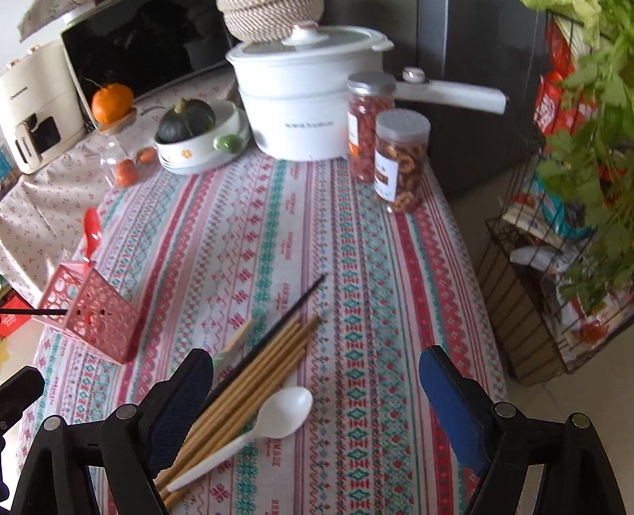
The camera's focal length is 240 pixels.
white plastic spoon position in the image: (274, 416)
pixel of the striped tablecloth: (357, 246)
depth of the spot at pixel (442, 248): 32.3 cm
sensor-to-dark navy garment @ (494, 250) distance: dark navy garment not found
